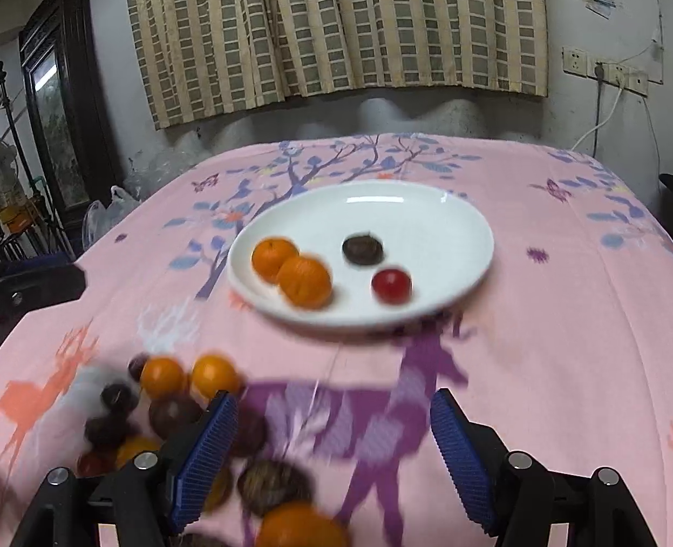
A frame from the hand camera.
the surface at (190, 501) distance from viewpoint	63 millimetres
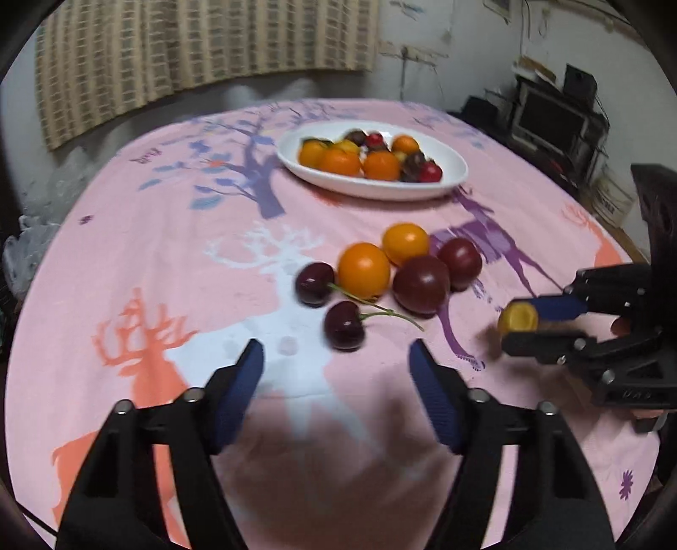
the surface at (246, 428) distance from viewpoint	119 millimetres
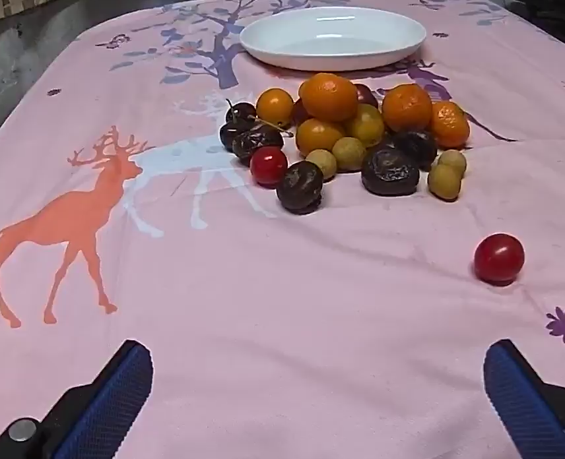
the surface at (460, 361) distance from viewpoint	182 millimetres
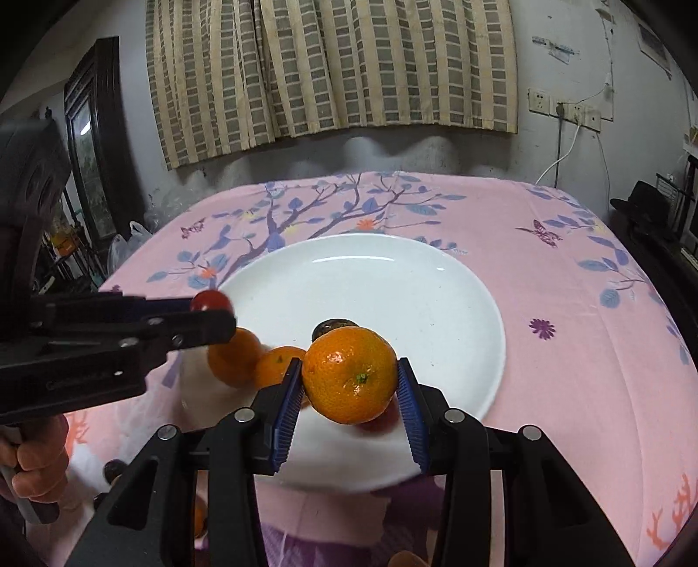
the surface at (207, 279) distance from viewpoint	321 millimetres
